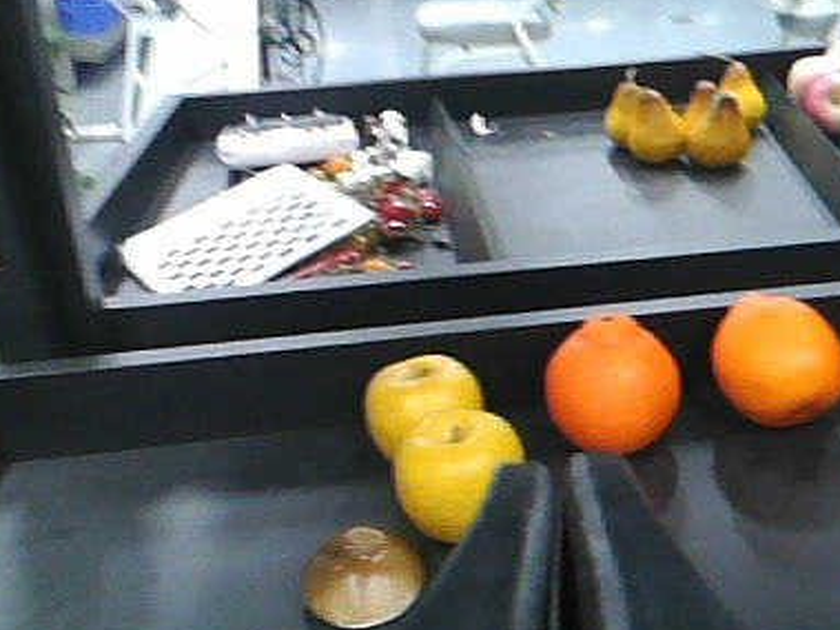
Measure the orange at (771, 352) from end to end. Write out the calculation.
Actual size ≈ 9.6 cm
Opposite edges: (734, 302), (818, 414)
Size in the image = √((818 − 734)² + (414 − 302)²) = 140 px
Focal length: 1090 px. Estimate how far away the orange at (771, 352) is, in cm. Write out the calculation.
Distance = focal length × actual size ÷ size in the image = 1090 × 9.6 ÷ 140 = 74.7 cm
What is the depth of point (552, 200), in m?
1.24
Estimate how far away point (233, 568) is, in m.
0.67
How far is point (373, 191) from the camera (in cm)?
120.1
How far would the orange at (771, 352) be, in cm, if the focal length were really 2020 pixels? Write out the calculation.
Distance = focal length × actual size ÷ size in the image = 2020 × 9.6 ÷ 140 = 138.5 cm
